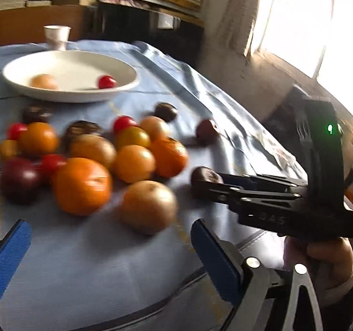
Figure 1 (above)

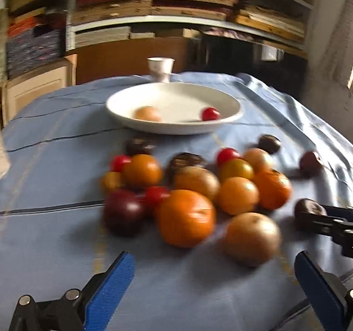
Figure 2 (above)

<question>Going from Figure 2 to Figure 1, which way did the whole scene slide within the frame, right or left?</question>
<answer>left</answer>
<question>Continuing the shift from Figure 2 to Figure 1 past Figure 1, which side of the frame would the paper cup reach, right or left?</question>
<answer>left</answer>
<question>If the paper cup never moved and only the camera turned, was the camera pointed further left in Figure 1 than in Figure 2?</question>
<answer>no</answer>
